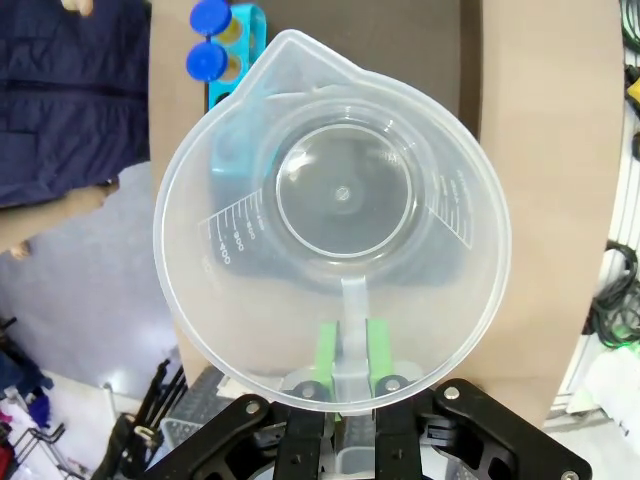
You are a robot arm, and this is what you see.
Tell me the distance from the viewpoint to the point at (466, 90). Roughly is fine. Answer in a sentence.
In camera coordinates, the point at (466, 90) has a depth of 13 inches.
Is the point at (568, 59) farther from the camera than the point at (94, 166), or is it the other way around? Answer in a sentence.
Comparing the point at (94, 166) and the point at (568, 59), the more distant object is the point at (94, 166).
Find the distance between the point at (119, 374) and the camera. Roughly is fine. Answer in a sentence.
In camera coordinates, the point at (119, 374) has a depth of 71 inches.
